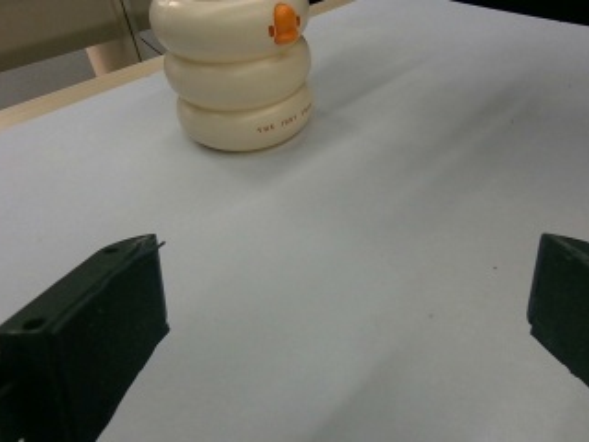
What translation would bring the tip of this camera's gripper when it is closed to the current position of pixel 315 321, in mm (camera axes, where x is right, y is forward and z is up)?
(-5, 78, -40)

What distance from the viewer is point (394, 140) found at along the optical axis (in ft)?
0.970

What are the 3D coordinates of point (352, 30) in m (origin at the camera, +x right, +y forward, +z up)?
(0.068, 0.462, 0.223)

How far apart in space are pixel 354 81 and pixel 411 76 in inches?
2.15

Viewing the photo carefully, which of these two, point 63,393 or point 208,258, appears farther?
point 208,258

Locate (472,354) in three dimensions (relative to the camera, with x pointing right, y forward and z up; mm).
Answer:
(79, 172, -59)

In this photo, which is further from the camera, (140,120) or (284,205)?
(140,120)

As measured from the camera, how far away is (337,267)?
213 mm

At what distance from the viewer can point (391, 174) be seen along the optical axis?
267mm

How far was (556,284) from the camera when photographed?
8.2 cm

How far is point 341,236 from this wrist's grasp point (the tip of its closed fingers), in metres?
0.117

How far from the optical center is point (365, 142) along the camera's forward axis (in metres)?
0.297

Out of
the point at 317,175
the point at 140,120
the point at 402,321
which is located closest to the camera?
the point at 402,321

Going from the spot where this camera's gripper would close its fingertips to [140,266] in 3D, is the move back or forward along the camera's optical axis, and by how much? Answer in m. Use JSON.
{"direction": "back", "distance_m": 0.029}

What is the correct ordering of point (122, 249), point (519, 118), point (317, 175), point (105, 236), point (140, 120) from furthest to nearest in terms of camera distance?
point (140, 120) > point (519, 118) > point (317, 175) > point (105, 236) > point (122, 249)

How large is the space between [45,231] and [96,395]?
216 millimetres

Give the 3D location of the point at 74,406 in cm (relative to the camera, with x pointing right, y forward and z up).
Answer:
(-3.5, 6.4, -2.9)

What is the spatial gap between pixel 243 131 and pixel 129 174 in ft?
0.284

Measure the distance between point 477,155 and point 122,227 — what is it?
241mm

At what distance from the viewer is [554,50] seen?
0.390 m

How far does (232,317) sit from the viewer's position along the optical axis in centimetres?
19.6

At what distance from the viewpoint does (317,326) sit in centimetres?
18.9

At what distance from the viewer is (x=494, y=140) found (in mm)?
287

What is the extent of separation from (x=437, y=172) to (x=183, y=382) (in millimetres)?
199

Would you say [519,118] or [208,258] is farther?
[519,118]

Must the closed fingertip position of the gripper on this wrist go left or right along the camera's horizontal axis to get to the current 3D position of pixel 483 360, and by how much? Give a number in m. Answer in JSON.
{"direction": "right", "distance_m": 0.067}

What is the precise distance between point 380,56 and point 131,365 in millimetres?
402
